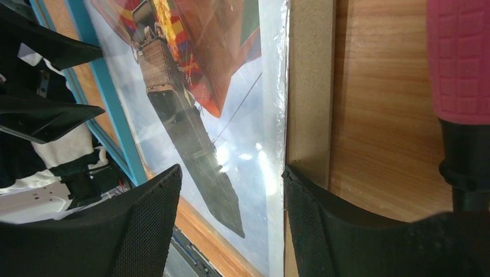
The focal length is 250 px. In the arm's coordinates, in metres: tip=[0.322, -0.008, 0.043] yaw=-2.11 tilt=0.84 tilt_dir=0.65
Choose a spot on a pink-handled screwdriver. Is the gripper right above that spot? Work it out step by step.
Pink-handled screwdriver: at (458, 17)
Spot straight below the gripper: (258, 154)
Offset right in the picture ~ 0.076 m
Offset up in the picture ~ 0.091 m
Picture right, in the arm's axes = (cos(yaw), sin(yaw)) = (cos(-2.11), sin(-2.11)) = (-0.513, -0.858)
Picture up, in the arm's axes = (-sin(yaw), cos(yaw)) = (0.858, -0.513)
Move = offset right * picture right + offset up * picture up = 0.076 * (-0.513, -0.858) + 0.091 * (0.858, -0.513) = (0.039, -0.112) m
New position = tip + move = (0.322, -0.008) + (0.039, -0.112) = (0.361, -0.120) m
Length of the move = sqrt(0.039**2 + (-0.112)**2) = 0.119 m
Lined up (within 0.02 m)? 0.119 >= 0.02, so no
